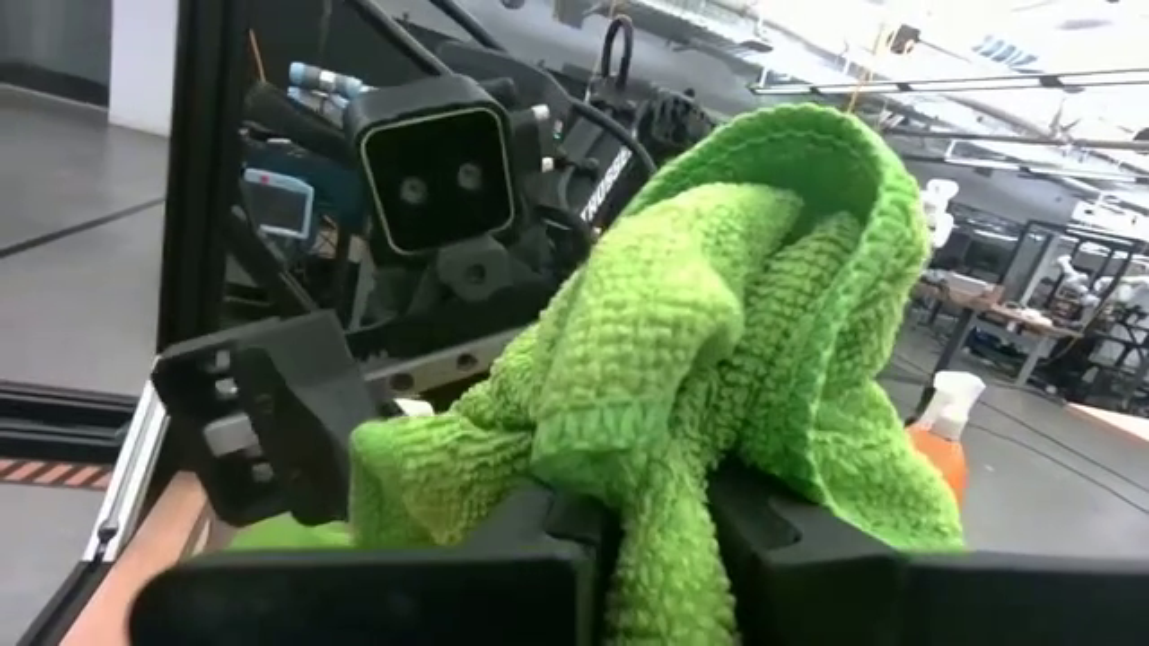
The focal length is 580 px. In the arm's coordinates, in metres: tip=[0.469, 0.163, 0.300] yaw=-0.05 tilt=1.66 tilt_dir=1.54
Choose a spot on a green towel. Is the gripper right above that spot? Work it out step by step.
Green towel: pixel (656, 449)
Where the gripper would land: (634, 424)
Gap right in the picture ≈ -0.004 m
Gap up in the picture ≈ -0.035 m
Picture right, in the arm's axes = (cos(yaw), sin(yaw)) = (cos(-0.05), sin(-0.05)) = (0.999, -0.050)
Picture up, in the arm's axes = (-sin(yaw), cos(yaw)) = (0.050, 0.999)
Move = gap right * picture right + gap up * picture up = -0.004 * (0.999, -0.050) + (-0.035) * (0.050, 0.999) = (-0.006, -0.035) m
New position = tip + move = (0.469, 0.163) + (-0.006, -0.035) = (0.463, 0.128) m
Length of the move = sqrt((-0.006)^2 + (-0.035)^2) = 0.036 m
Lined up (within 0.02 m)? 0.036 >= 0.02, so no
